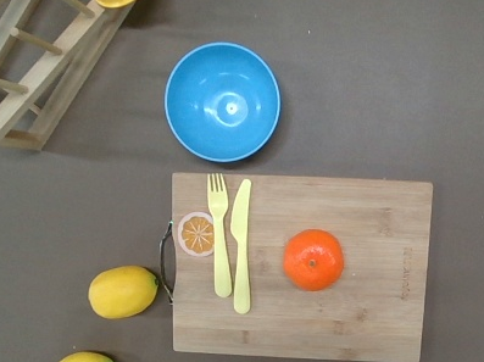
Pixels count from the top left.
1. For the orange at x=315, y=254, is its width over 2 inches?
Yes
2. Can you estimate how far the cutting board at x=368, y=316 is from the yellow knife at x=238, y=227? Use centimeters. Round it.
20
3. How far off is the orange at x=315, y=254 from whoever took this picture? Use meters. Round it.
0.55
